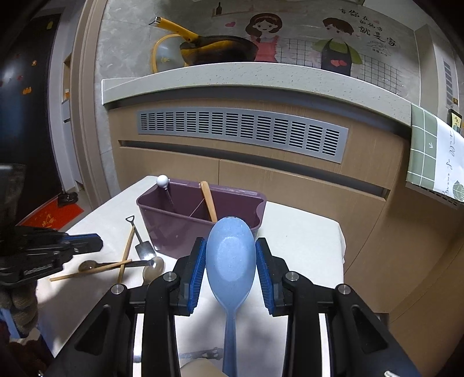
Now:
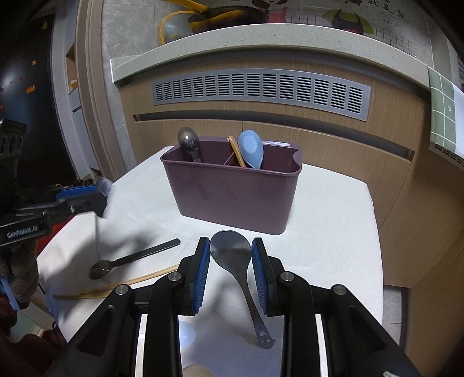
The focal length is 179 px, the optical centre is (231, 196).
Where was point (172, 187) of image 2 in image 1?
[147, 227]
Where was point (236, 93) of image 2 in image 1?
[215, 132]
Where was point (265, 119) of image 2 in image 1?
[241, 159]
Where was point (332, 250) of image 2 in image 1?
hidden
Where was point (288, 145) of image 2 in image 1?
[256, 194]
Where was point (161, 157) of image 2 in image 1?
[137, 200]
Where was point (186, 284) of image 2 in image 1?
on the gripper
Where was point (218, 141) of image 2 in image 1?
[190, 186]
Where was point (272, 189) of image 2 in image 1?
hidden
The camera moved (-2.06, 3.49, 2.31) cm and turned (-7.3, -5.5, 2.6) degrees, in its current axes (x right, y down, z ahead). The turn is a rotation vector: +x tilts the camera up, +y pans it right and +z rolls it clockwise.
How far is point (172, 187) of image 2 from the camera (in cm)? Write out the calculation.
Same point in image 1: (147, 227)
Lens distortion: too large to triangulate
Estimated depth: about 25.8 cm
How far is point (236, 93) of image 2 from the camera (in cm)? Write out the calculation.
Same point in image 1: (215, 132)
Lens distortion: too large to triangulate
Estimated depth: about 37.0 cm
